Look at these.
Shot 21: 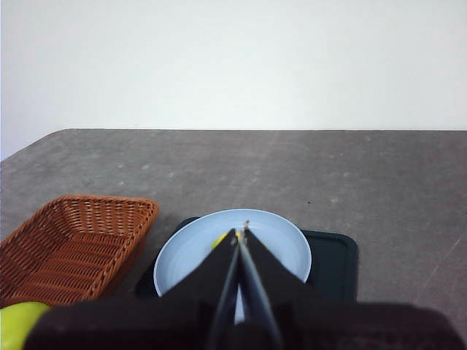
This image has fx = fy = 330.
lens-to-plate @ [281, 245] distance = 44.5 centimetres
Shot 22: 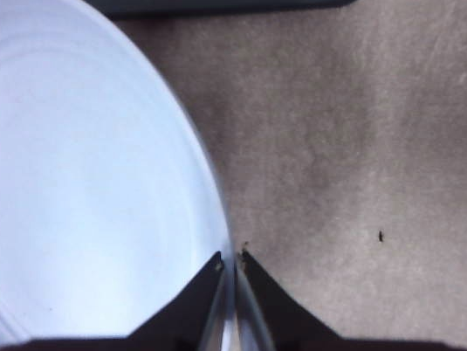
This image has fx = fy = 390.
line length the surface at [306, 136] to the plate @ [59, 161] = 13.0 centimetres
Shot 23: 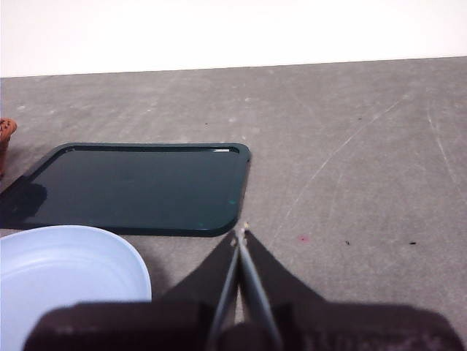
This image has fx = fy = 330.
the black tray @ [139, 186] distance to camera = 36.0 centimetres
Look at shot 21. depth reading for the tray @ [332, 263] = 41.9 centimetres
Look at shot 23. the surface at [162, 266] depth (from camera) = 27.6 centimetres
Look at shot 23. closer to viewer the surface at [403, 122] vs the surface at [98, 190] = the surface at [98, 190]
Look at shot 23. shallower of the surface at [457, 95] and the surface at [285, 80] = the surface at [457, 95]
